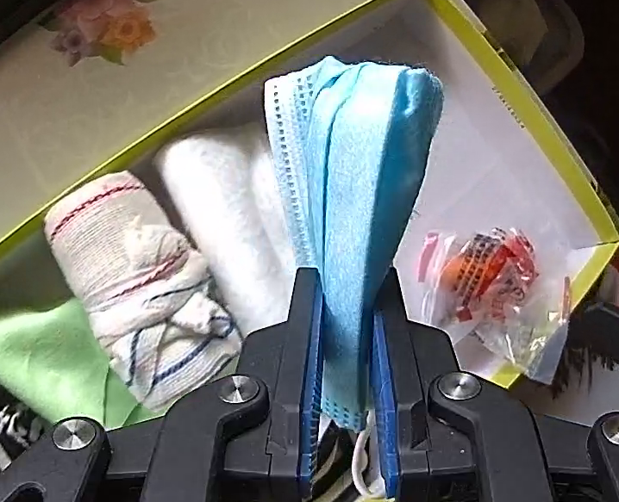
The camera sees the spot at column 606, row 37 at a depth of 79.9 cm.
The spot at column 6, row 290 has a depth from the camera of 17.0 cm.
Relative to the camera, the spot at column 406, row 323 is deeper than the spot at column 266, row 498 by 2.6 cm.
